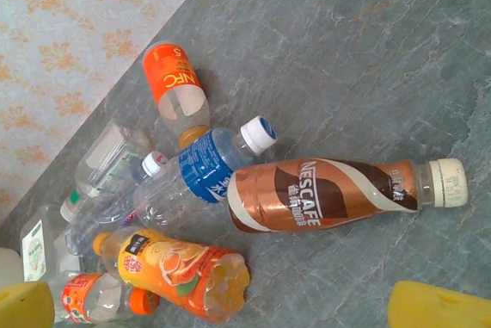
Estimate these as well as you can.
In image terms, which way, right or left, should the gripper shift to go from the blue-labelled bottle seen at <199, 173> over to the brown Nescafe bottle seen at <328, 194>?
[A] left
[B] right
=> [B]
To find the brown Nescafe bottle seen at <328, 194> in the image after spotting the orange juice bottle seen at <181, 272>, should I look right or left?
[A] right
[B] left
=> [A]
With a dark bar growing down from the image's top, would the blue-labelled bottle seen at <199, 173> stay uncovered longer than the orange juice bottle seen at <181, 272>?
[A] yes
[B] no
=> [B]
